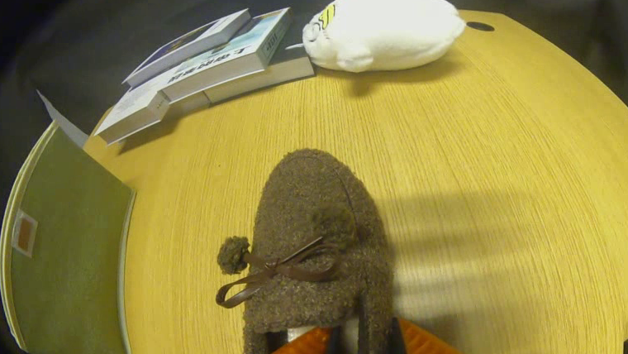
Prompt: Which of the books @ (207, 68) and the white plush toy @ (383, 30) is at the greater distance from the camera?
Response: the books

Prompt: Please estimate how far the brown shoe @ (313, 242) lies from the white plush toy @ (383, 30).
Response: around 26.0cm

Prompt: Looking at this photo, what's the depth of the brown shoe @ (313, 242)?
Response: around 12.4cm

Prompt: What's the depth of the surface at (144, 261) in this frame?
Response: around 25.5cm

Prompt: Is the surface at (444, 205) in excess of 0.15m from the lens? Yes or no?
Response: yes

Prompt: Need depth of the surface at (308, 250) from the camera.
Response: around 12.3cm

